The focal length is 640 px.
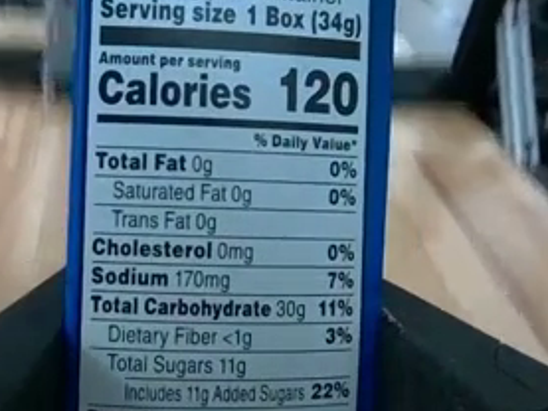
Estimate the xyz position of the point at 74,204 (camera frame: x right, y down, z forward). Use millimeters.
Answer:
(-24, 0, 74)

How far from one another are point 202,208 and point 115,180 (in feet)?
0.036

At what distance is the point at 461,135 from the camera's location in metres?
0.648

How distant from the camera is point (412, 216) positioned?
1.695 feet

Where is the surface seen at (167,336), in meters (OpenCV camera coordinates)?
(-0.013, 0.016, 0.077)

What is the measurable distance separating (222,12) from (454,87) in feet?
2.115

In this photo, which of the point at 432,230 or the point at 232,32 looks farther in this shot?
the point at 432,230

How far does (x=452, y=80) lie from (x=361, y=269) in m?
0.634

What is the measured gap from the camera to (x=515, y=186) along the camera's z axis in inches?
22.89

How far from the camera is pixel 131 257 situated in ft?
0.247

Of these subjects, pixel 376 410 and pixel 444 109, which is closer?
pixel 376 410

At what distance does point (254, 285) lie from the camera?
0.080 m

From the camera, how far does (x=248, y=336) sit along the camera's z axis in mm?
80

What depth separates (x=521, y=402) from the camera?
0.223 ft

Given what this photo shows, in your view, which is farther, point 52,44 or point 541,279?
point 52,44

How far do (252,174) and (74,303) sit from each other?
27 millimetres

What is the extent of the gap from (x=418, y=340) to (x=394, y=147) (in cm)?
53.4

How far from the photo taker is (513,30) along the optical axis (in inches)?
24.86

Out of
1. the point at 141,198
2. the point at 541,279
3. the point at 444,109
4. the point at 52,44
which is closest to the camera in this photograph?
the point at 141,198

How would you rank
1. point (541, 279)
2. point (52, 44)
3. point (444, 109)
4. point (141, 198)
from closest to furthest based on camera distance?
point (141, 198) → point (541, 279) → point (52, 44) → point (444, 109)

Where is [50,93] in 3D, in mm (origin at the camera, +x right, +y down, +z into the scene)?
(-208, -104, 570)

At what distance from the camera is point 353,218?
84 mm
